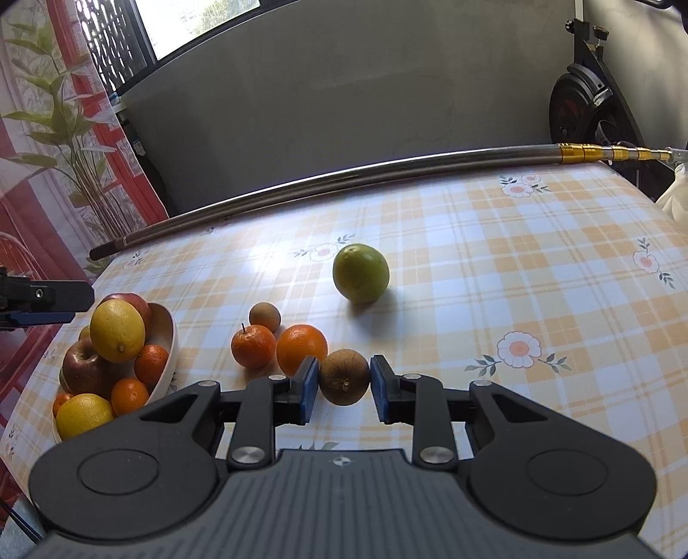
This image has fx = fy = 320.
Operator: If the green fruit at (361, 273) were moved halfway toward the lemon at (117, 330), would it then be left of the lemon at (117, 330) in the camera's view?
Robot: no
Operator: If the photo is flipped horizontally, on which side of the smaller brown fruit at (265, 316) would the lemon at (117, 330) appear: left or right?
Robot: right
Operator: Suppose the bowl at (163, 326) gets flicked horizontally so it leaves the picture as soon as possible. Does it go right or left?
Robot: left
